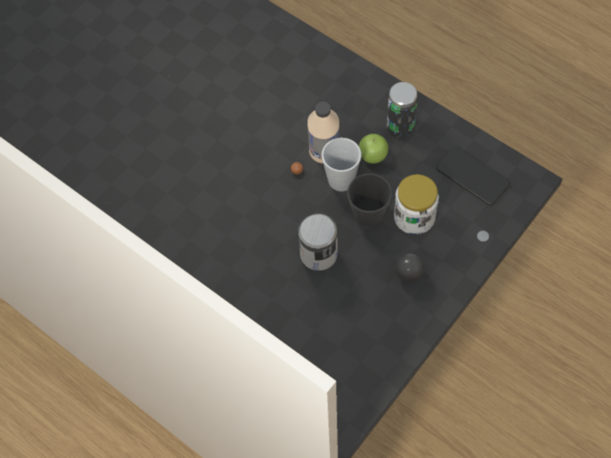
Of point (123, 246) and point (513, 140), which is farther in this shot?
point (513, 140)

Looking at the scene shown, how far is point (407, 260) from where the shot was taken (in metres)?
2.077

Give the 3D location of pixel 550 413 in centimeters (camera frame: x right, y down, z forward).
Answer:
(62.8, 47.3, 274.7)

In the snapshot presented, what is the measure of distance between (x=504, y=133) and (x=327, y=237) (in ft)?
4.103

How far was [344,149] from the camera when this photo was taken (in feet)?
7.162

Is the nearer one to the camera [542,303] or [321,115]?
[321,115]

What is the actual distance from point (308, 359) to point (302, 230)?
9.69 inches

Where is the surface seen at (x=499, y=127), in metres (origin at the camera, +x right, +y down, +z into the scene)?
(0.571, -0.300, 3.146)

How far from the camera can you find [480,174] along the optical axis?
2.214 meters

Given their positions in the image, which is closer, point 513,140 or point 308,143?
point 308,143

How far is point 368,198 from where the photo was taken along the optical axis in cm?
220.0

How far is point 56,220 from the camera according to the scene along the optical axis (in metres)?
1.750

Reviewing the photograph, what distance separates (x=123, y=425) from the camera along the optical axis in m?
2.770

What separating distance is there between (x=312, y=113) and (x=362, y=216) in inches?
9.12

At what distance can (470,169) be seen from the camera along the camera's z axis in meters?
2.221

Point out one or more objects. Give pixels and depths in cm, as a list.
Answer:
- jar (402, 109): 217.2 cm

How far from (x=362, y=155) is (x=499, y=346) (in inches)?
34.21

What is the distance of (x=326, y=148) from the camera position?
215.5 cm
